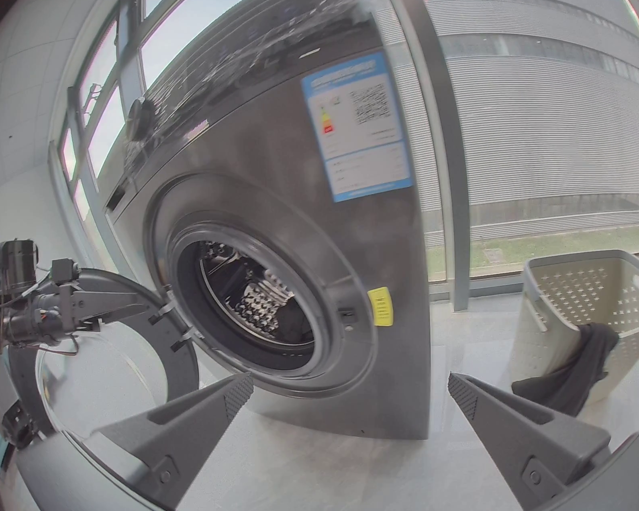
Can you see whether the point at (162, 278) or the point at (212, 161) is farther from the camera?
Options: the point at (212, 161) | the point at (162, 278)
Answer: the point at (162, 278)
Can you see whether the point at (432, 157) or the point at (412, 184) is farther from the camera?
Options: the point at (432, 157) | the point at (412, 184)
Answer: the point at (432, 157)
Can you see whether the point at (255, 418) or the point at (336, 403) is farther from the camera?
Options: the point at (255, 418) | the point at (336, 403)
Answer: the point at (255, 418)
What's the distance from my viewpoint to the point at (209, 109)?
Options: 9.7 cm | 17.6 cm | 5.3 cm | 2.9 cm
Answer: 17.6 cm
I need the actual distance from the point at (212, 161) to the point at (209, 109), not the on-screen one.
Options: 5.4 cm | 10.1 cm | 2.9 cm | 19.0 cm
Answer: 5.4 cm
